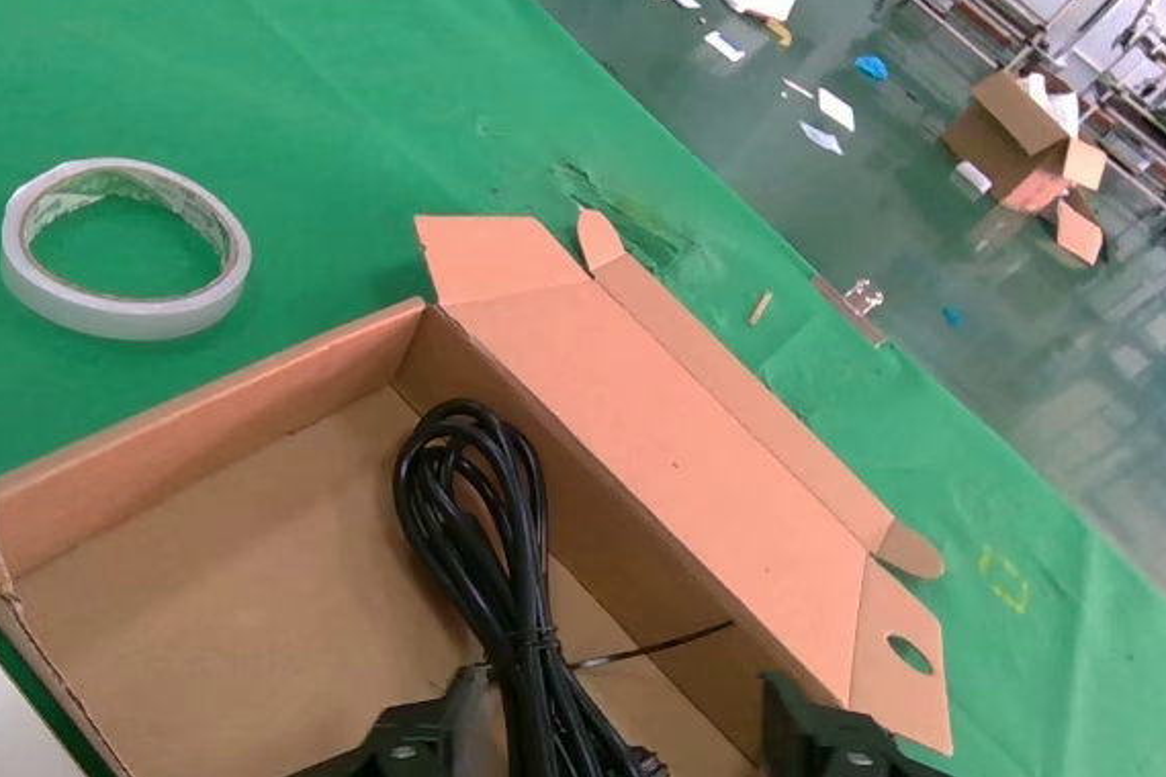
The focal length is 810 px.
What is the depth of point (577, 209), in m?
0.539
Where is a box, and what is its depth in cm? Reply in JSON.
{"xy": [1007, 133], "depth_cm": 383.2}
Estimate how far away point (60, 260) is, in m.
0.321
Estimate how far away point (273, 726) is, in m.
0.252
